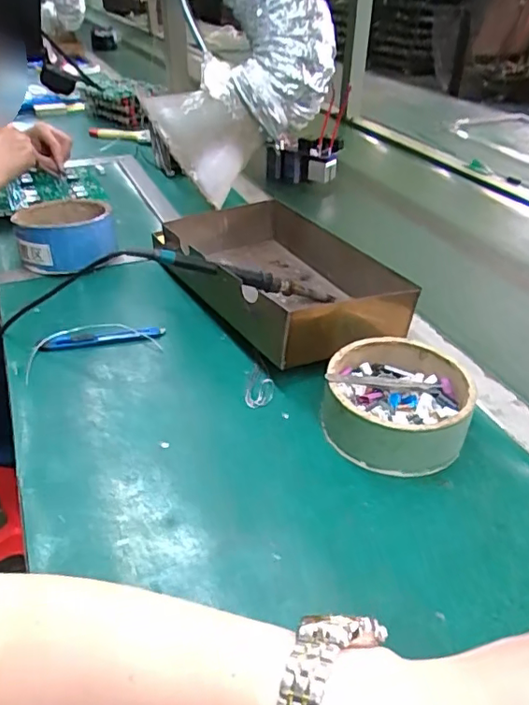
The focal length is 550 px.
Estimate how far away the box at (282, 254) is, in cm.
63.1
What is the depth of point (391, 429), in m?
0.438
